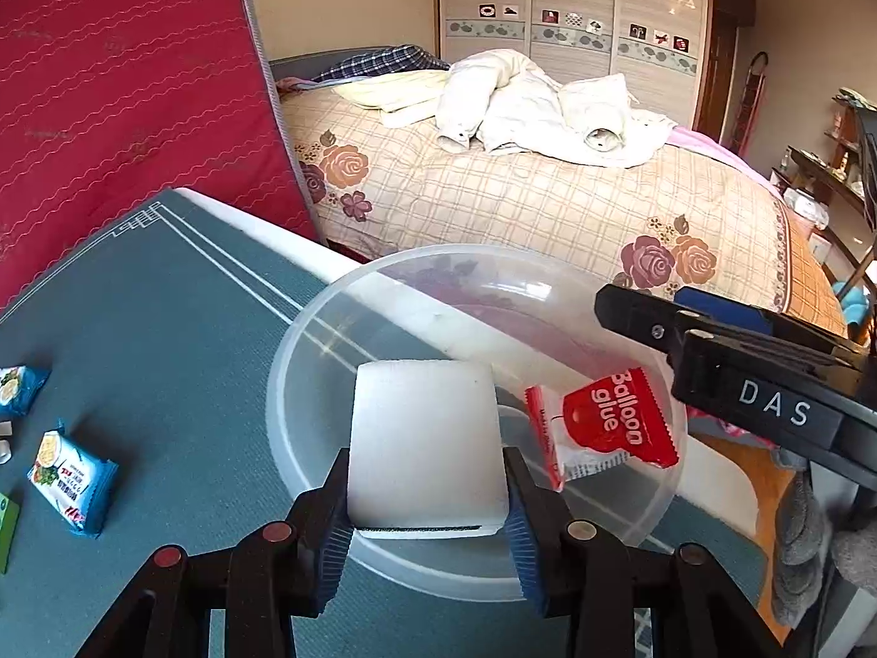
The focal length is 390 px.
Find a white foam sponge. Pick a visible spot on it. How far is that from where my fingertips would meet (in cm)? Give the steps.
Where the fingertips would meet: pixel (431, 461), depth: about 13.1 cm
White foam sponge: pixel (427, 472), depth: about 10.2 cm
Ahead = object depth - fingertip depth = 10.2 - 13.1 = -2.9 cm
Right of the fingertips: about -0.1 cm
Down from the fingertips: about -0.4 cm
Total distance = sqrt(ahead^2 + right^2 + down^2) = sqrt((-2.9)^2 + (-0.1)^2 + (-0.4)^2) = 2.9 cm
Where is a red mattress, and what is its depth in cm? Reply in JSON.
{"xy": [149, 94], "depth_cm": 42.1}
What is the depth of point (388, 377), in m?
0.12
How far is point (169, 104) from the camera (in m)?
0.46
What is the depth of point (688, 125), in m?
2.31
